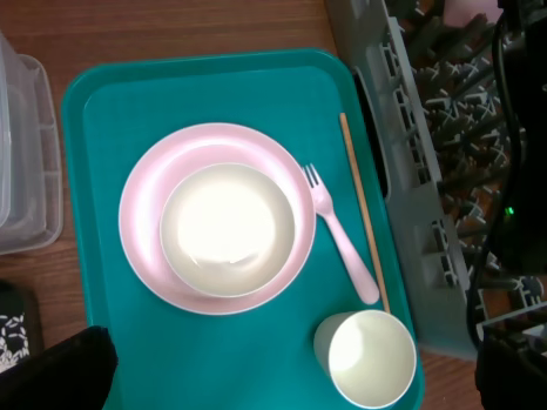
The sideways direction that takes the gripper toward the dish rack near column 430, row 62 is right.
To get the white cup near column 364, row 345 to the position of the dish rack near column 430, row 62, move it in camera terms 93 mm right, 307 mm up and 81 mm forward.
